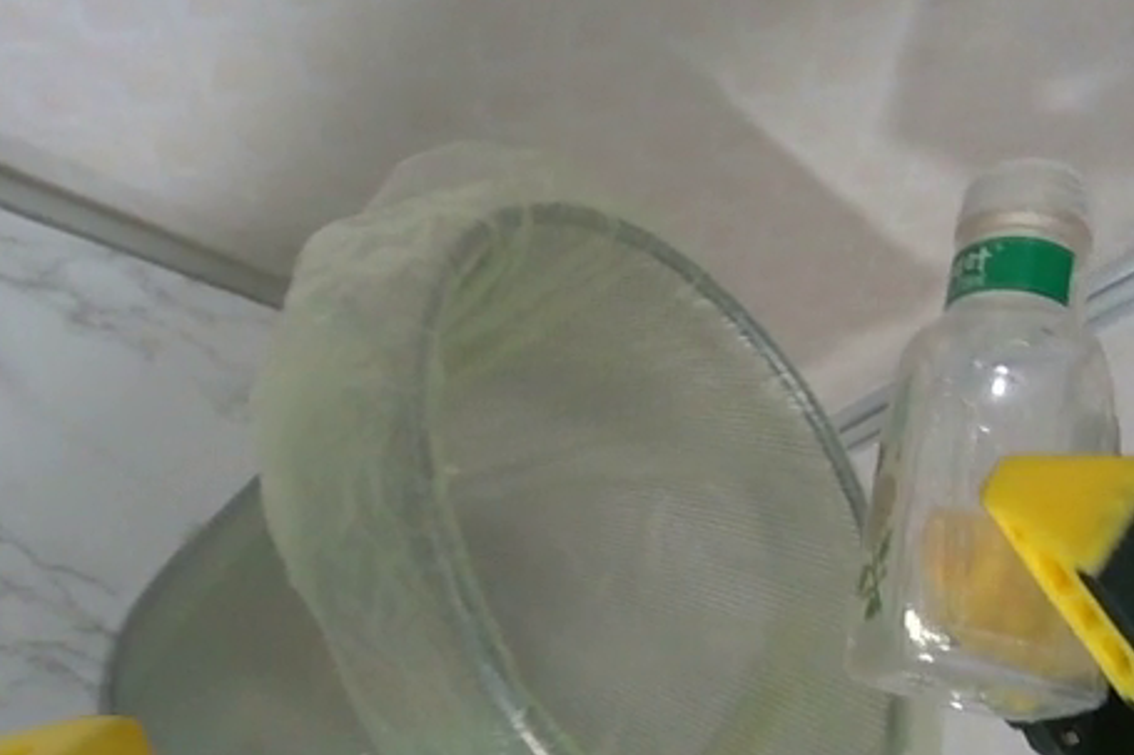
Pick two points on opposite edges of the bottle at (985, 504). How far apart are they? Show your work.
Actual span ≈ 16.2 cm
Opposite edges: (975, 707), (1002, 164)
Span in pixels = √((1002 − 975)² + (707 − 164)²) = 544 px
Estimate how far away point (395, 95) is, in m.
0.535
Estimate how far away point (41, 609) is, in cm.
44.3
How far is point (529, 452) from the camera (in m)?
0.509
